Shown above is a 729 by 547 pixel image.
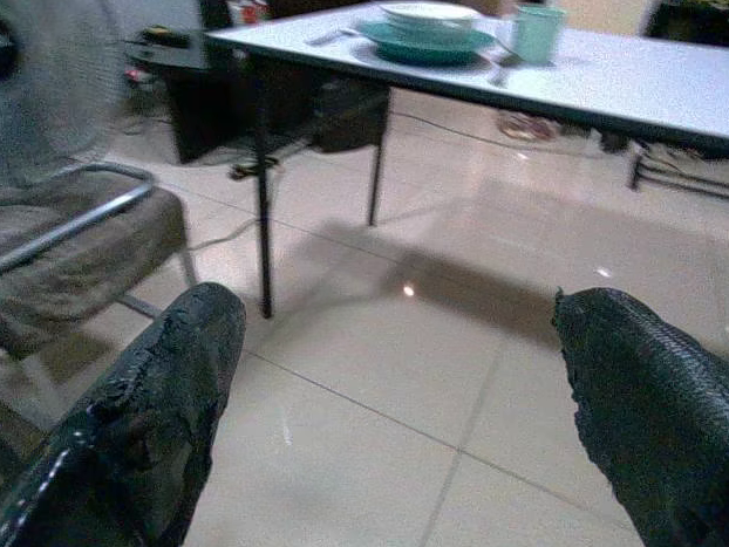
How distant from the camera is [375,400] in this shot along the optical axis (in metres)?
1.02

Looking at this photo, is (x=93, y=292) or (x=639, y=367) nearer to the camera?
(x=639, y=367)

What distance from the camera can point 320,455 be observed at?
36.11 inches

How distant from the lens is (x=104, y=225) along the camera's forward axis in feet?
2.75

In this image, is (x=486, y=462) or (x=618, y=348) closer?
(x=618, y=348)

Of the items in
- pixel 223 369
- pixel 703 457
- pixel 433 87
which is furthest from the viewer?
pixel 433 87

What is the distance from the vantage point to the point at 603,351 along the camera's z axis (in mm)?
83

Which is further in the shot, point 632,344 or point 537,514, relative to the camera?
point 537,514

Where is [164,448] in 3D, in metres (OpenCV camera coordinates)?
(-0.027, 0.024, 0.065)

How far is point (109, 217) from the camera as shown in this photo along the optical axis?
855mm

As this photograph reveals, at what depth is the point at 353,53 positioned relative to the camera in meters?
0.76

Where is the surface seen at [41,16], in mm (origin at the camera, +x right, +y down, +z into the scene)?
(-479, -381, 709)

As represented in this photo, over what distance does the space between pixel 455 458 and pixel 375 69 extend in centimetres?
71.9

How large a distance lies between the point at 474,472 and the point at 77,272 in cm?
79.0

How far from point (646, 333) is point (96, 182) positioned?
1026mm

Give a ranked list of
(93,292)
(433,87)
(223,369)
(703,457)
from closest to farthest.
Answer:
(703,457), (223,369), (433,87), (93,292)

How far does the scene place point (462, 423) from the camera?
3.247 ft

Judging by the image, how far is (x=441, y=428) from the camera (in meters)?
0.98

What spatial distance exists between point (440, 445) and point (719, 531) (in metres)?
0.94

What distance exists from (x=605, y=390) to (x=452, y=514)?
87.4 cm

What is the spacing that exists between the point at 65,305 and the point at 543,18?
89.0cm

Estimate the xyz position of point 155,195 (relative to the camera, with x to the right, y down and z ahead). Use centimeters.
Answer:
(-40.5, -15.1, 92.1)

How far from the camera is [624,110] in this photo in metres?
0.58
